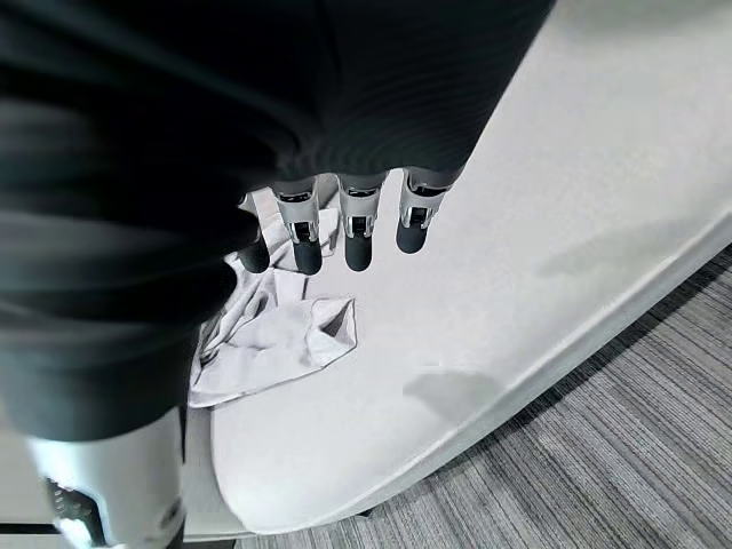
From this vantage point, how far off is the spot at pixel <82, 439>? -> 61 millimetres
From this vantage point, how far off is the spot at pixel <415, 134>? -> 75 millimetres
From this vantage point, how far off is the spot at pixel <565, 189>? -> 308 millimetres
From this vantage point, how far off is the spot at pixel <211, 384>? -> 497 millimetres
